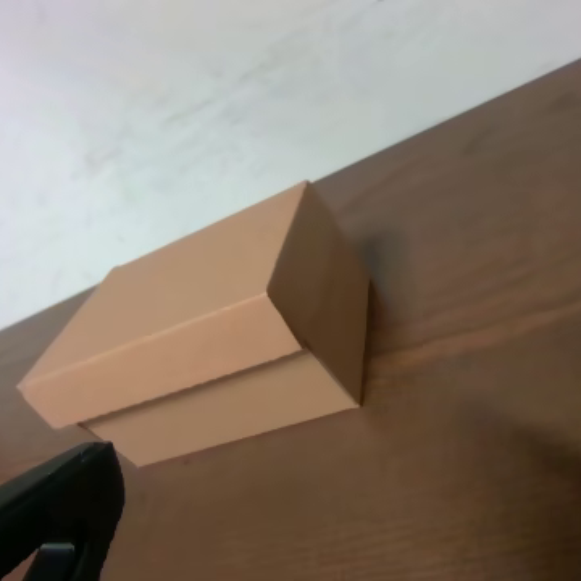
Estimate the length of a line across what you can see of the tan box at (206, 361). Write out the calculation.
True span ≈ 15.1 cm
Opposite edges: (157, 251), (241, 437)
Apparent span = sqrt((241 - 157)^2 + (437 - 251)^2) = 204 px
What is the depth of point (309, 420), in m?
0.341
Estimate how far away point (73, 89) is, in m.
0.582
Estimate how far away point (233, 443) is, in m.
0.361
